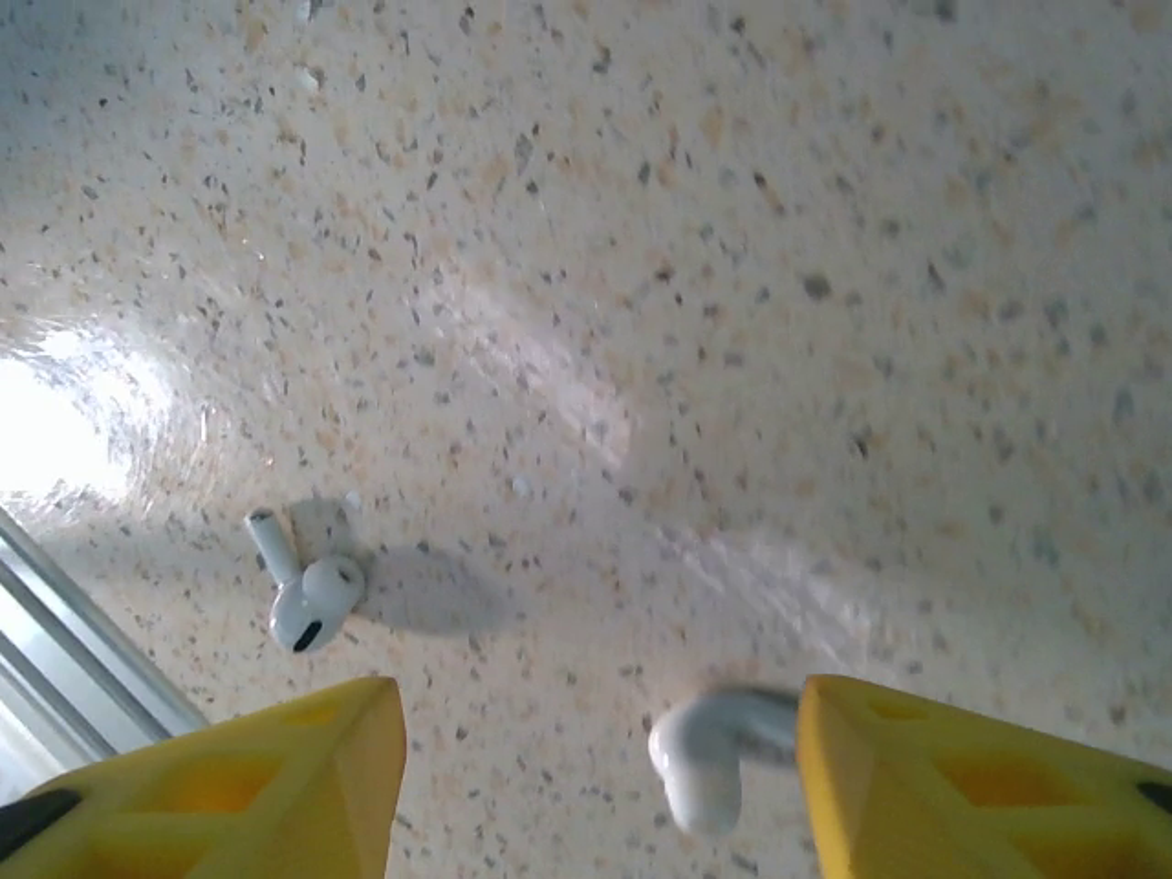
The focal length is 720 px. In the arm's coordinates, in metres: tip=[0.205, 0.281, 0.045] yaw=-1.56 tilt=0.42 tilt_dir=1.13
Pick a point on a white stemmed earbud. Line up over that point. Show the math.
White stemmed earbud: at (693, 742)
Spot straight below the gripper: (677, 587)
Error right in the picture ≈ 0.004 m
Error up in the picture ≈ -0.032 m
Picture right, in the arm's axes = (cos(yaw), sin(yaw)) = (cos(-1.56), sin(-1.56)) = (0.011, -1.000)
Picture up, in the arm's axes = (-sin(yaw), cos(yaw)) = (1.000, 0.011)
Move = error right · picture right + error up · picture up = 0.004 · (0.011, -1.000) + (-0.032) · (1.000, 0.011) = (-0.032, -0.004) m
Goal = tip + move = (0.205, 0.281) + (-0.032, -0.004) = (0.173, 0.277) m
Distance to move = √((-0.032)² + (-0.004)²) = 0.032 m
Lined up before moving (within 0.02 m)? 0.032 ≥ 0.02, so no
